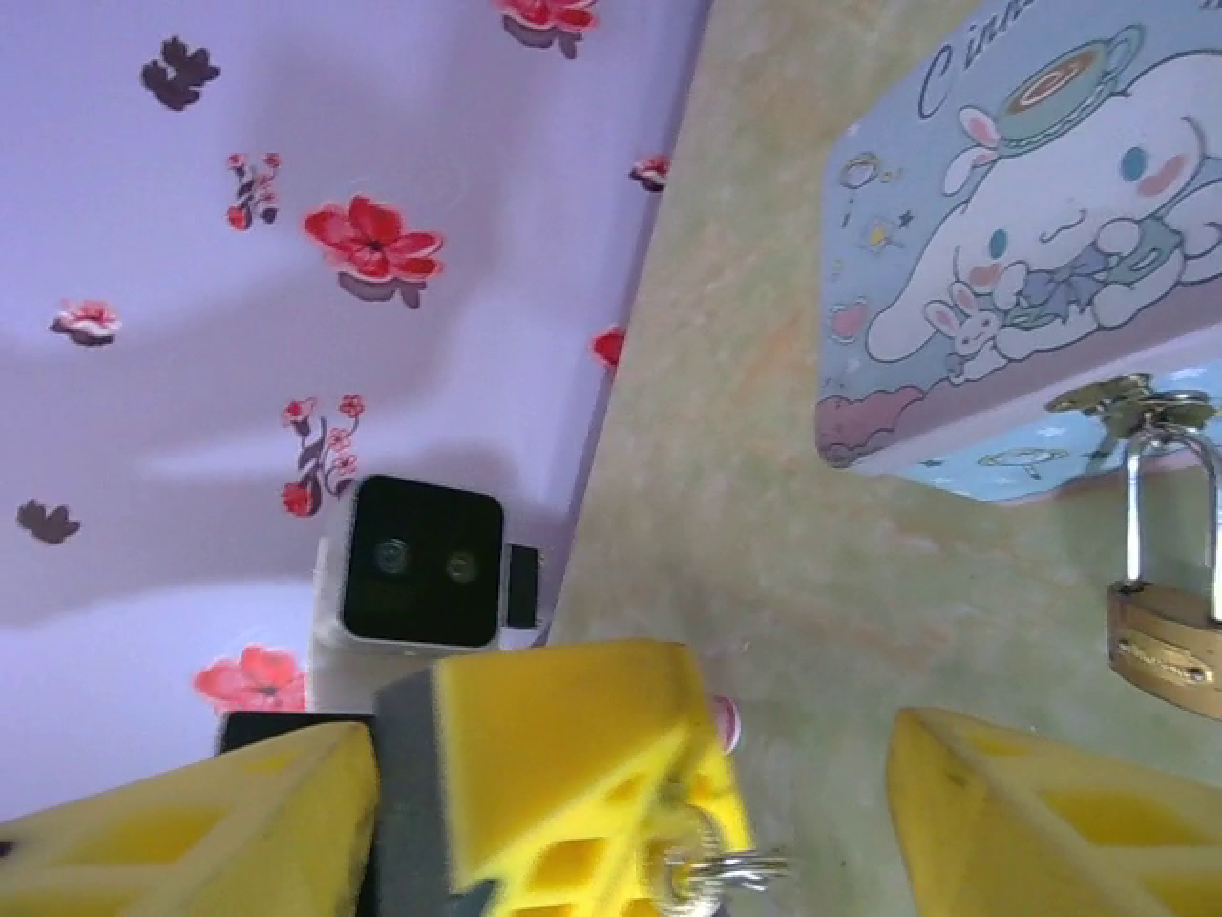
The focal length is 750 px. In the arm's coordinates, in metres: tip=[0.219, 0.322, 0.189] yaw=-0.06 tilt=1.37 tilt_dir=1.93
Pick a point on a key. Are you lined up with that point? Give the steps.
Key: pixel (713, 874)
Where the gripper would land if lowered vertically: right of the picture
Offset right in the picture: about -0.020 m
Offset up in the picture: about -0.009 m
Picture right, in the arm's axes = (cos(yaw), sin(yaw)) = (cos(-0.06), sin(-0.06)) = (0.998, -0.060)
Picture up, in the arm's axes = (-sin(yaw), cos(yaw)) = (0.060, 0.998)
Move = offset right * picture right + offset up * picture up = -0.020 * (0.998, -0.060) + (-0.009) * (0.060, 0.998) = (-0.021, -0.008) m
Goal = tip + move = (0.219, 0.322) + (-0.021, -0.008) = (0.198, 0.314) m
Length of the move = sqrt((-0.021)^2 + (-0.008)^2) = 0.022 m
Lined up (within 0.02 m)? 0.022 >= 0.02, so no
